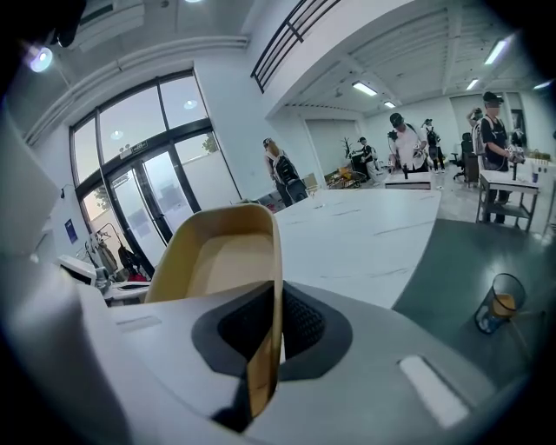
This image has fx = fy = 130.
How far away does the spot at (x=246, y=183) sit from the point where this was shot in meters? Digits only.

2.67

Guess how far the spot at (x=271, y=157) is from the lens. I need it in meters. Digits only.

1.94

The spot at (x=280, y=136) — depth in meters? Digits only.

2.83

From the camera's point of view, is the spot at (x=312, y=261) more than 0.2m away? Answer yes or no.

Yes.

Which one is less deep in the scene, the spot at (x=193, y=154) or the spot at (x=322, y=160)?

spot at (x=193, y=154)

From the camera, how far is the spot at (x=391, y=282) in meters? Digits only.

0.16

